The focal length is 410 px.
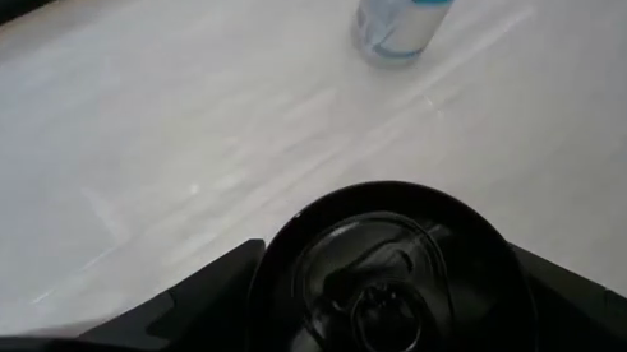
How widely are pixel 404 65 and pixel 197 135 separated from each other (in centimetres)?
14.5

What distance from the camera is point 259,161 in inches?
10.12

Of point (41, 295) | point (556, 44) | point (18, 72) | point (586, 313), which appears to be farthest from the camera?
point (556, 44)

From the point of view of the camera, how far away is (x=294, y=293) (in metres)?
0.084

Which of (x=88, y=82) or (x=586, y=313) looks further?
(x=88, y=82)

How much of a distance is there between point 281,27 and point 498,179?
6.98 inches

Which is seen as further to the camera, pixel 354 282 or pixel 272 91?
pixel 272 91

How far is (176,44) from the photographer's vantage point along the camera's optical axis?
0.893 ft

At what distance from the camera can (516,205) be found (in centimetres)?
26.4

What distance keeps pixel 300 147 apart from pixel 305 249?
0.586ft

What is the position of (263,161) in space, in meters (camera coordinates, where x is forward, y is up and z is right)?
(0.257, 0.009, -0.030)

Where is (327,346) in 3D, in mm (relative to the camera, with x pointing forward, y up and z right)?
(79, -33, 3)

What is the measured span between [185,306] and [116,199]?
7.84 inches

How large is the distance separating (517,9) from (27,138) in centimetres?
34.3

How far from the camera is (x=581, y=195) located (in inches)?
10.62

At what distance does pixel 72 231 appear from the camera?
0.237 m

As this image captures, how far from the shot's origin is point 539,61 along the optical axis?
0.294m

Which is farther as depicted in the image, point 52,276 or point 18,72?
point 18,72

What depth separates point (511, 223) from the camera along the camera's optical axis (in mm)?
260

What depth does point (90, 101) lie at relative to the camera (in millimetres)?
258

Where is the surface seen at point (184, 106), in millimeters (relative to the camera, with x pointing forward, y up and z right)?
(262, 43, -80)

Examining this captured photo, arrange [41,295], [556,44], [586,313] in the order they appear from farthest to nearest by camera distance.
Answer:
[556,44]
[41,295]
[586,313]

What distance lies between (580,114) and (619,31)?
84 millimetres
